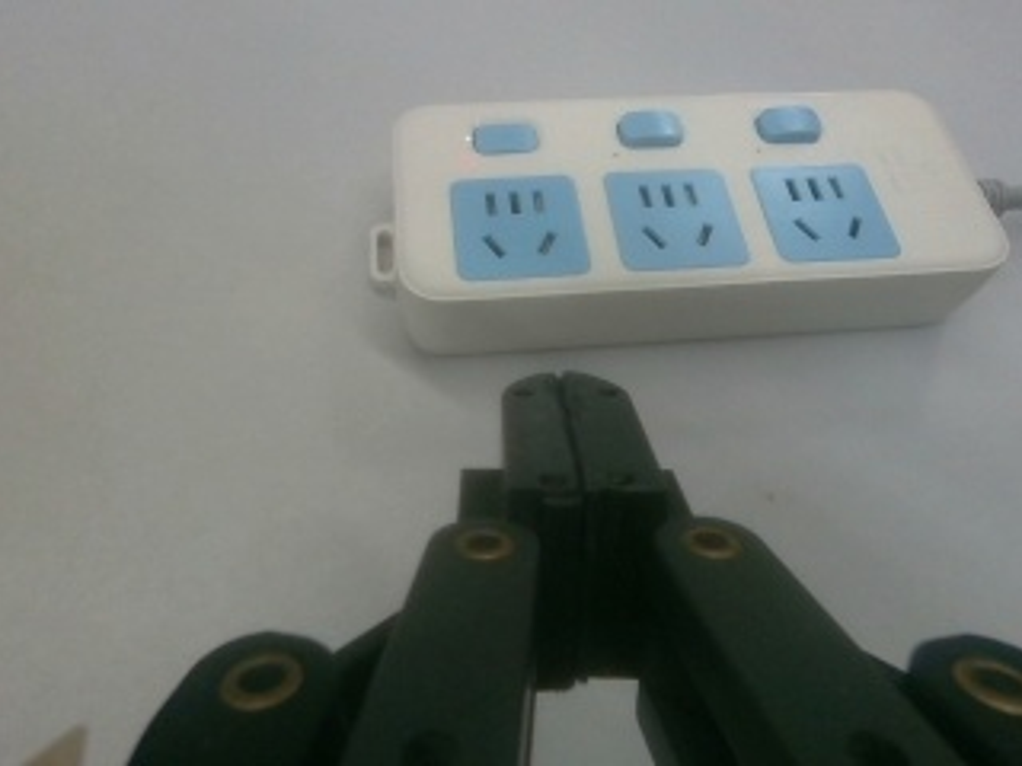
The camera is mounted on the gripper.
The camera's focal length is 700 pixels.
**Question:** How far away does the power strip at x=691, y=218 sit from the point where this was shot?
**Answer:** 19cm

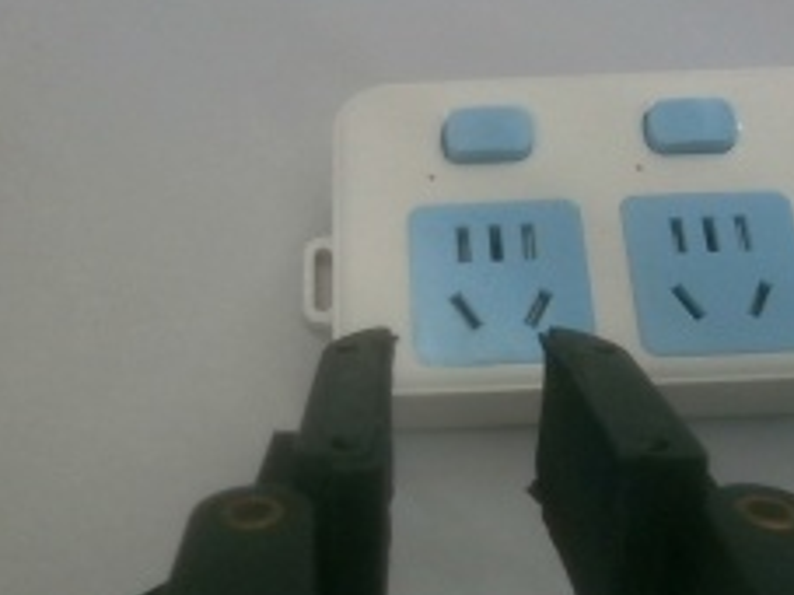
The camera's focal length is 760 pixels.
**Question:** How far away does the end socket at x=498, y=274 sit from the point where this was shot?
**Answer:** 15cm

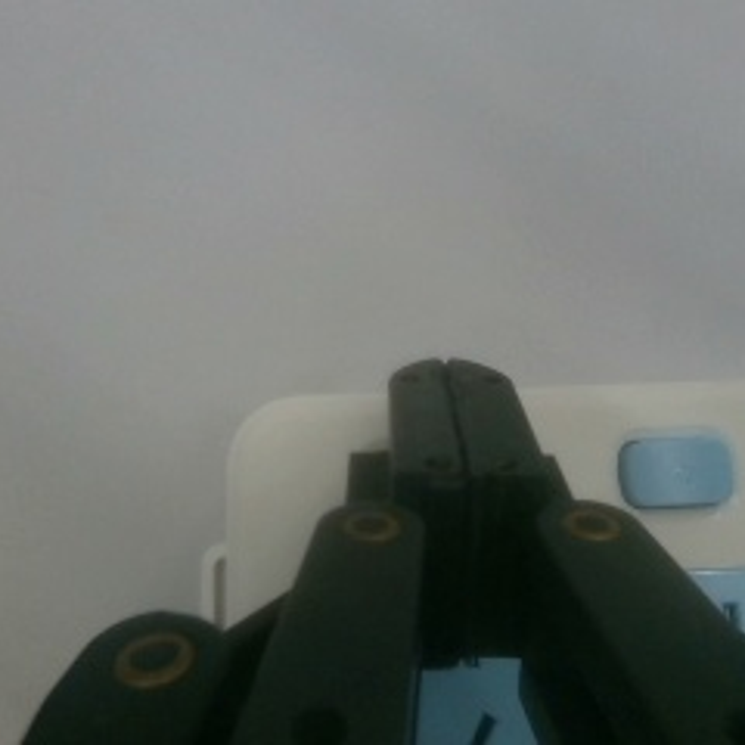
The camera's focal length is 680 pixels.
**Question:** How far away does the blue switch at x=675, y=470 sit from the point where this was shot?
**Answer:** 11cm

